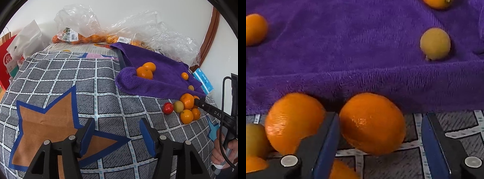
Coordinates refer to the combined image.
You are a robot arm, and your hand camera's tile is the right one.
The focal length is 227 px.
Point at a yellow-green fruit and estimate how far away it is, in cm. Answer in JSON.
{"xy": [435, 43], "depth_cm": 16.8}
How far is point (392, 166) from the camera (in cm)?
12.9
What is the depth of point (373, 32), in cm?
20.8
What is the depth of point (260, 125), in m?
0.139
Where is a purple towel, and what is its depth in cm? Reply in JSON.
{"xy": [360, 27], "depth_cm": 21.5}
